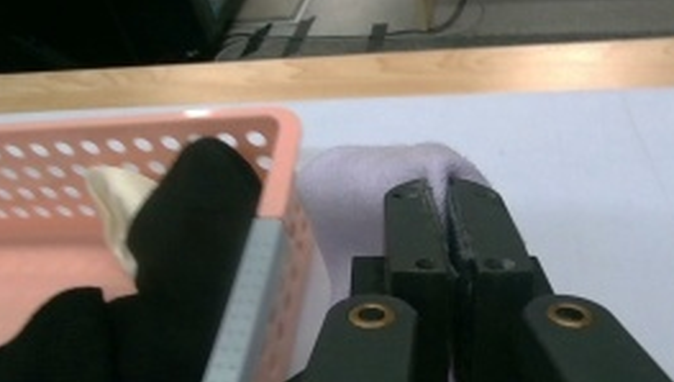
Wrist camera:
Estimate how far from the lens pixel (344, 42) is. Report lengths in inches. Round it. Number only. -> 64
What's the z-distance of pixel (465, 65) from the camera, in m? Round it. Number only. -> 0.42
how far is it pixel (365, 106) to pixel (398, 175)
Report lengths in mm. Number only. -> 259
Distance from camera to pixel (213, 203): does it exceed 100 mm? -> yep
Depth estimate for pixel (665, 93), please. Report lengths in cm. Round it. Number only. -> 32
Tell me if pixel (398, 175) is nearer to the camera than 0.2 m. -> yep
